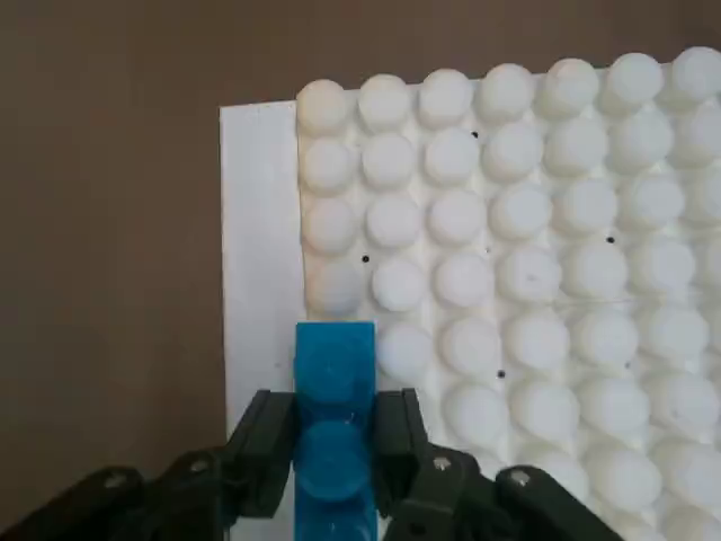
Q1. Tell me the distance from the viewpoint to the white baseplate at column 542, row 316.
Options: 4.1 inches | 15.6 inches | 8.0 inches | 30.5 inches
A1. 8.0 inches

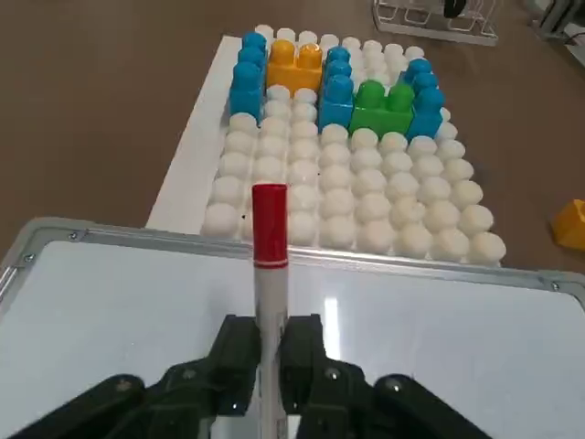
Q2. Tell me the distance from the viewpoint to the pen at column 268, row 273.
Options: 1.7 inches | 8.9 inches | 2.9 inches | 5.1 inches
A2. 5.1 inches

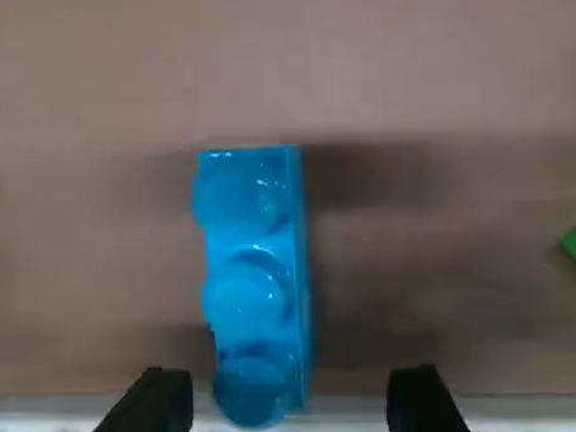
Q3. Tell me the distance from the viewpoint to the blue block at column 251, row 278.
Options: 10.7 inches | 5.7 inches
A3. 5.7 inches

